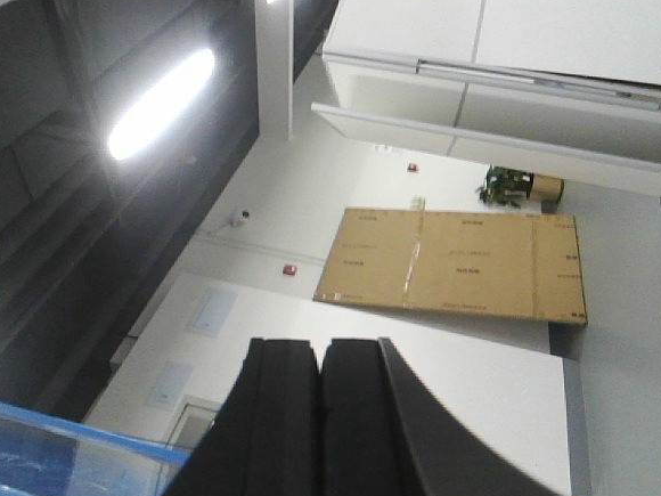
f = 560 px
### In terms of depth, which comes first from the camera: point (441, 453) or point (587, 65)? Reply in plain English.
Point (441, 453) is nearer the lens.

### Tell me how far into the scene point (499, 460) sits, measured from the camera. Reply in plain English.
Point (499, 460) sits about 0.3 feet away.

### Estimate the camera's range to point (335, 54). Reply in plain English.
The depth is 6.8 feet.

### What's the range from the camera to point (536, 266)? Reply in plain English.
Roughly 13.4 feet from the viewpoint.

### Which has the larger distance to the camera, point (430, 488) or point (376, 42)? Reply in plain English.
Point (376, 42), by depth.

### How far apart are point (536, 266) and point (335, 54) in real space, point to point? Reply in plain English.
About 8.6 feet, straight-line.

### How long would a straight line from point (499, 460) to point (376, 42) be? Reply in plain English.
That's roughly 7.0 feet.

